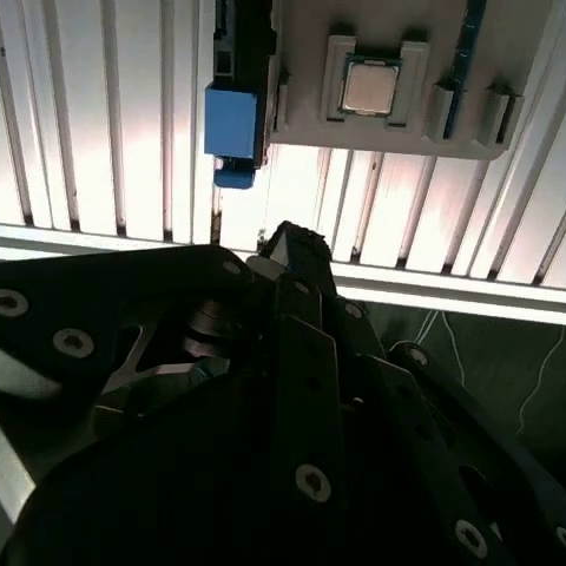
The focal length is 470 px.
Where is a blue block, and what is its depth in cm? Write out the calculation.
Position in the image: (229, 109)
Endpoints: (227, 156), (231, 91)
Apparent size = sqrt((231 - 227)^2 + (156 - 91)^2) = 65 px
Real size ≈ 2.6 cm
Distance = focal length * real size / apparent size = 470 * 2.6 / 65 = 18.8 cm
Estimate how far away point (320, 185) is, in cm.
37.1
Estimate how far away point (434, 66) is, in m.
0.311
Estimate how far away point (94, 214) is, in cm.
39.3
